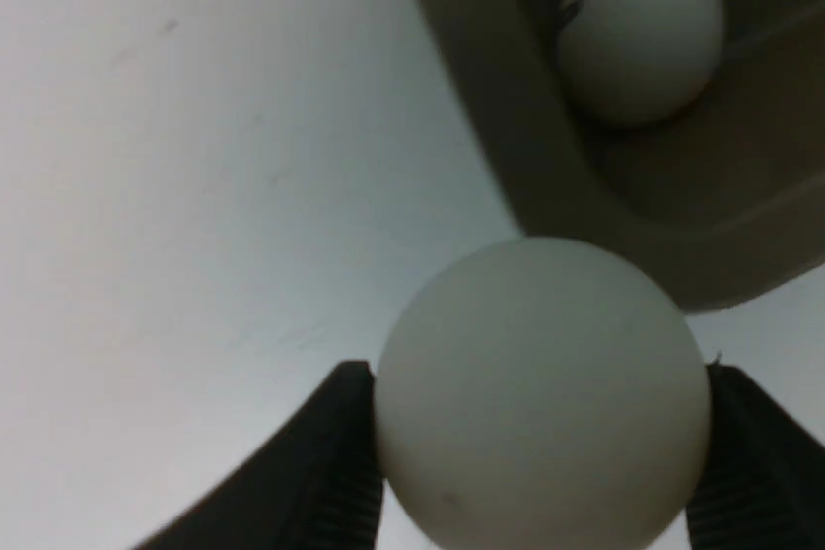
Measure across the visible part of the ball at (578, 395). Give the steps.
Real span ≈ 3.9 cm
Endpoints: (374, 395), (709, 395)
Apparent span = 709 − 374 = 335 px
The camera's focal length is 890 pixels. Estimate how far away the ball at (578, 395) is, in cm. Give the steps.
Distance = focal length × real span / apparent span = 890 × 3.9 / 335 = 10.4 cm
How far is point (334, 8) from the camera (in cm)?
22.5
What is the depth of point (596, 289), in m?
0.102
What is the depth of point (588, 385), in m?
0.097
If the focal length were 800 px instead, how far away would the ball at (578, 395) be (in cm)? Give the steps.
Distance = focal length × real span / apparent span = 800 × 3.9 / 335 = 9.3 cm
